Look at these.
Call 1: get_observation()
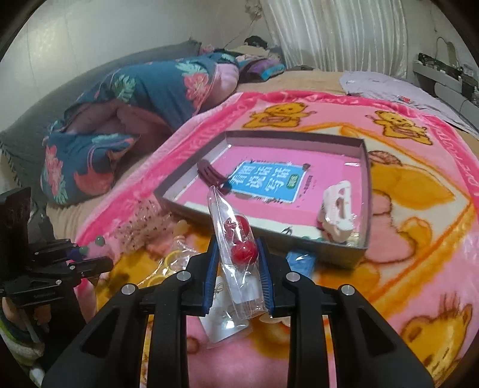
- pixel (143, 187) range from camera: 385 millimetres.
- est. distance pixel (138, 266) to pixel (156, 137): 523 millimetres.
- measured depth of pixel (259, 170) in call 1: 310 millimetres.
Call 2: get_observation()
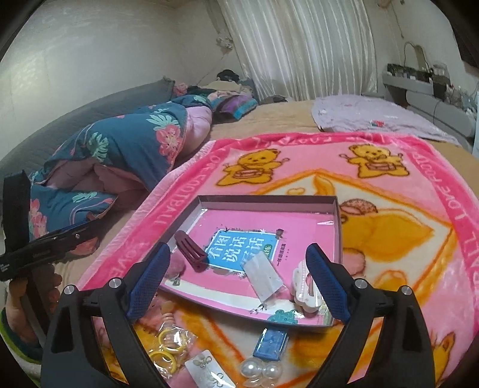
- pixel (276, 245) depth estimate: 286 millimetres.
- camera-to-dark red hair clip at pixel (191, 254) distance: 311 millimetres.
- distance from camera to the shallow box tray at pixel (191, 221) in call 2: 398 millimetres.
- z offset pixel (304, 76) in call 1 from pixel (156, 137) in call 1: 406 millimetres.
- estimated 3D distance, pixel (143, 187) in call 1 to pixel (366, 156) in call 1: 447 millimetres.
